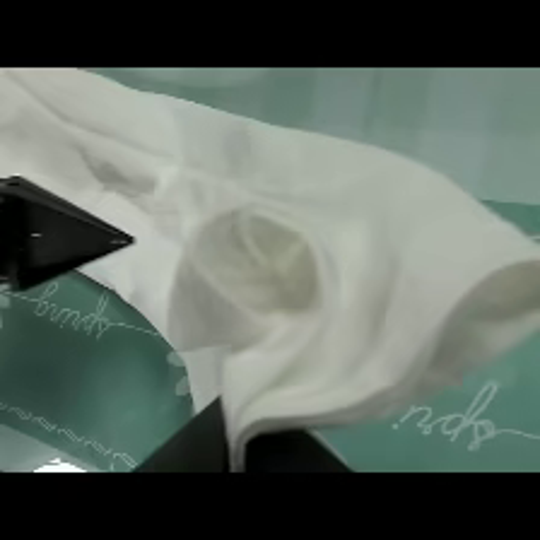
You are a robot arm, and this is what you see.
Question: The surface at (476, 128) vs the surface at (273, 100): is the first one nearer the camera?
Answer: Yes.

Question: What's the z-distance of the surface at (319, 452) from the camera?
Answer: 0.144 m.

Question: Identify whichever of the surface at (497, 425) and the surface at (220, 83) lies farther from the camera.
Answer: The surface at (220, 83).

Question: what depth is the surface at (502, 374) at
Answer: 0.336 m.

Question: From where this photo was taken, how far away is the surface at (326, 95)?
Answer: 0.386 m.

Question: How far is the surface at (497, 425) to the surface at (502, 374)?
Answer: 0.031 m.

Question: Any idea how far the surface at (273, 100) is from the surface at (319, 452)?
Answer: 0.322 m.

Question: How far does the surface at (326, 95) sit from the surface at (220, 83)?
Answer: 0.089 m.

